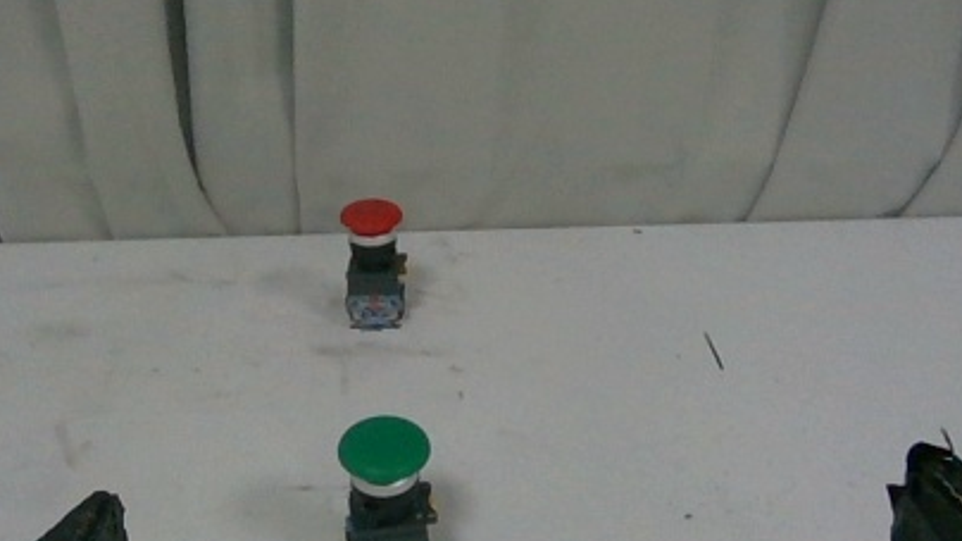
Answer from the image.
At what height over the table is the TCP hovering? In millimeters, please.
265 mm

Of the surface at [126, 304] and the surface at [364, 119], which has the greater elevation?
the surface at [364, 119]

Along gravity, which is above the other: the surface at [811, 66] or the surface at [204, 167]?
the surface at [811, 66]

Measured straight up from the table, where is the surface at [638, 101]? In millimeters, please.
107 mm

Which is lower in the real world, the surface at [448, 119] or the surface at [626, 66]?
the surface at [448, 119]

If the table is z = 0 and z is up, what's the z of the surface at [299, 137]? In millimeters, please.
88 mm

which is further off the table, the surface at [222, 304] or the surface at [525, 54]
the surface at [525, 54]

